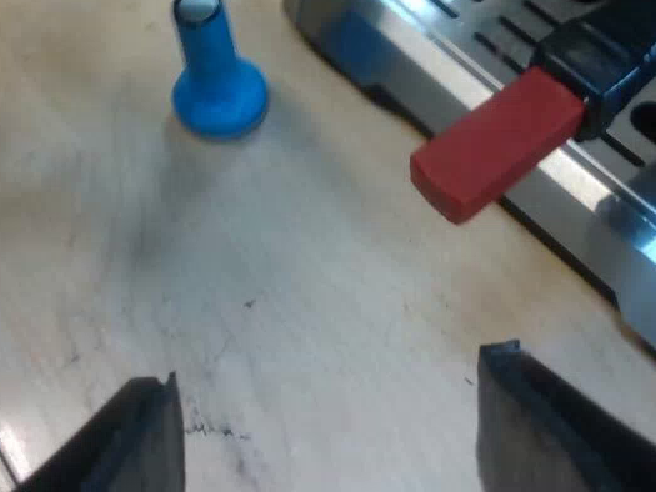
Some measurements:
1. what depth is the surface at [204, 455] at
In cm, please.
32.0 cm.
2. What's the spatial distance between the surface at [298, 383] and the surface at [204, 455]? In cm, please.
4.9 cm.
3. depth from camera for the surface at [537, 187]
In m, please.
0.329 m.
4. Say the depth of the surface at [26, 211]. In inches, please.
15.2 in.
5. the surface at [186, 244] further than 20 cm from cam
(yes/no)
Yes.
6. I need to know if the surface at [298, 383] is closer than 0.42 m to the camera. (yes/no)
Yes.
